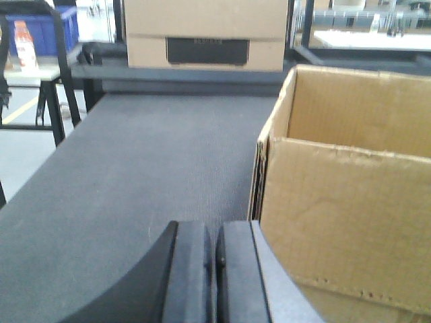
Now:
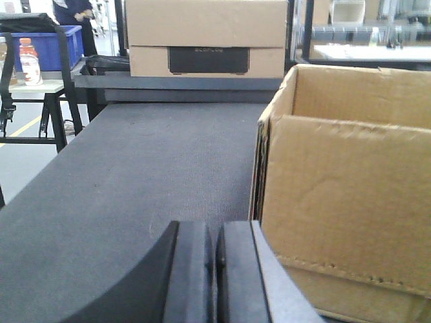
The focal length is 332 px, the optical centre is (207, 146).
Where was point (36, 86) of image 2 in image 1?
[31, 72]
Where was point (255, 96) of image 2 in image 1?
[253, 89]
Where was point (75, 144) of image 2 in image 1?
[73, 139]
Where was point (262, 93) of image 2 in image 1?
[261, 86]
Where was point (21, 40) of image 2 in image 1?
[16, 23]
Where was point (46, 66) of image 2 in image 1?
[42, 51]
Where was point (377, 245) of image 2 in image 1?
[369, 263]
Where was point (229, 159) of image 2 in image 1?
[227, 157]
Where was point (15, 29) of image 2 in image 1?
[10, 12]
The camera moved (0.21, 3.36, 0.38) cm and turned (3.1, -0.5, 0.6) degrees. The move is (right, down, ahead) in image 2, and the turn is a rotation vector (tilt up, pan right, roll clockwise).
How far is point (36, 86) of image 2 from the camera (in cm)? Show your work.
Match in image 1: (31, 72)
Lens distortion: small
Without the rotation = (31, 72) rotated by (-3.1, 0.5, -0.6) degrees = (36, 93)
Disparity in y = 93 - 86 = 7 px, too small to triangulate
Depth ≈ 153.9 cm
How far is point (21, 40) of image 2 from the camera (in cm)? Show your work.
Match in image 1: (16, 23)
Lens distortion: small
Without the rotation = (16, 23) rotated by (-3.1, 0.5, -0.6) degrees = (22, 46)
Disparity in y = 46 - 40 = 6 px, too small to triangulate
Depth ≈ 149.7 cm
